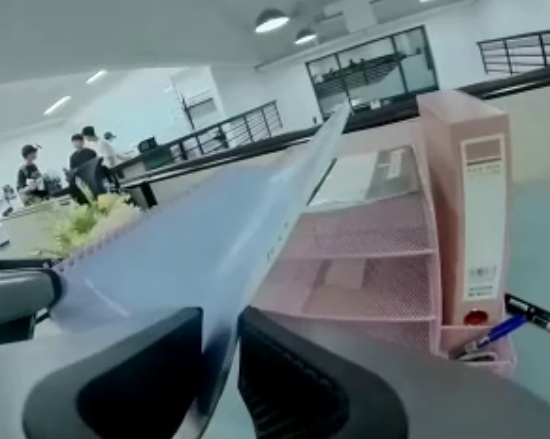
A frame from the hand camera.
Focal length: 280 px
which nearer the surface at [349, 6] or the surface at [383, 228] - The surface at [383, 228]
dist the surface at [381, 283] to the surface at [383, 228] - 6.3 centimetres
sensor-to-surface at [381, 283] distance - 31.2 centimetres
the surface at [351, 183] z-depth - 42.1 centimetres
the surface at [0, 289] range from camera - 12.5 centimetres
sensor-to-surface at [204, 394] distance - 10.5 centimetres
